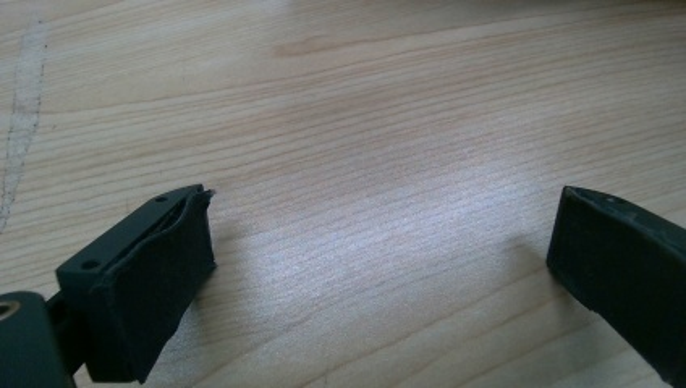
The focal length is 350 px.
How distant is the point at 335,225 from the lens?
0.099 m

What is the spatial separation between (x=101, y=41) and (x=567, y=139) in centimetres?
16.9

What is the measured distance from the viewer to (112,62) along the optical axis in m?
0.127

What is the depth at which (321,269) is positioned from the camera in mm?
94

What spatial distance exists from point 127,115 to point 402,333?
0.361 feet

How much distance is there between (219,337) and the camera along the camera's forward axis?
87 millimetres

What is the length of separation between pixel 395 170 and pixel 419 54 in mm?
50

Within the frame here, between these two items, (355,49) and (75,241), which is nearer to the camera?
(75,241)

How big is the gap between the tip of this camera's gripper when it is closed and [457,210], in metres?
0.025

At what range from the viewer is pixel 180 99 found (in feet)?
0.390

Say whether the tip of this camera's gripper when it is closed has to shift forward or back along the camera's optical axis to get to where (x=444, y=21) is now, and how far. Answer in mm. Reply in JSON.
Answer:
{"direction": "forward", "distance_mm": 21}

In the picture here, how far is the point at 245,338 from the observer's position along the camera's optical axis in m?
0.086

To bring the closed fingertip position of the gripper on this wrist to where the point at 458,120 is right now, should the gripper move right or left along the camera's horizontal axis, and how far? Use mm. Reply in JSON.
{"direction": "right", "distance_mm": 28}

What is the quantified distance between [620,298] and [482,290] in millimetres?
30

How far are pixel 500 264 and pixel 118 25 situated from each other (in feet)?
0.524

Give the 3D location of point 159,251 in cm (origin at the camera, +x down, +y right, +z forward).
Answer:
(1.1, -3.5, 6.7)

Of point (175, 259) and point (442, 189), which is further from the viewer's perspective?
point (442, 189)

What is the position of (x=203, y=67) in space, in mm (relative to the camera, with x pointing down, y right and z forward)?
(-45, -50, 125)

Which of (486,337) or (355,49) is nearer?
(486,337)

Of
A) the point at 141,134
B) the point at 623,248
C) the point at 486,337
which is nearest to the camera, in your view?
the point at 623,248

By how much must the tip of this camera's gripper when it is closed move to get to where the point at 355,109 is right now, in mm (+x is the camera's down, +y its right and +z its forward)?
(-35, -6, 4)

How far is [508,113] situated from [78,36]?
0.160 m

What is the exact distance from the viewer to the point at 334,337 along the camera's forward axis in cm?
8.7

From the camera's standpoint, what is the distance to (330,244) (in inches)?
3.81

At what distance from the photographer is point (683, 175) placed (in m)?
0.104

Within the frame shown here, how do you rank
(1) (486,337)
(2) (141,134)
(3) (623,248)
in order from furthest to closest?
(2) (141,134), (1) (486,337), (3) (623,248)

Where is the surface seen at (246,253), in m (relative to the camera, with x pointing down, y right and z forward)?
(0.016, -0.026, 0.096)
